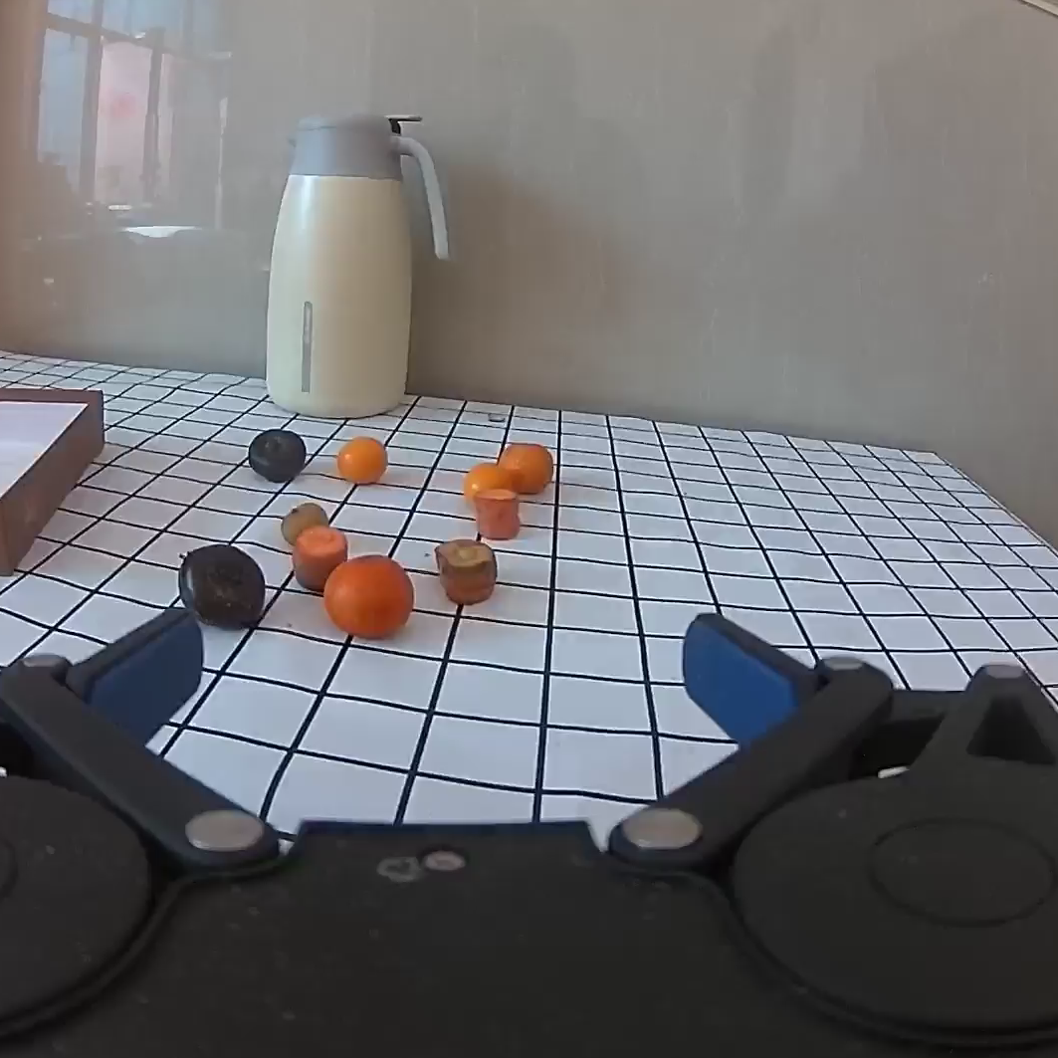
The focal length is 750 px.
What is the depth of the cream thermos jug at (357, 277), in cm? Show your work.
Actual span ≈ 27.0 cm
Edges: (350, 418), (366, 114)
Span in the image = √((366 - 350)² + (418 - 114)²) = 304 px
Depth = focal length · actual span / span in the image = 750 · 27.0 / 304 = 66.6 cm
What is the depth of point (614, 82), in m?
0.658
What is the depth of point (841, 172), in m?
0.643
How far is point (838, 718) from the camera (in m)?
0.072
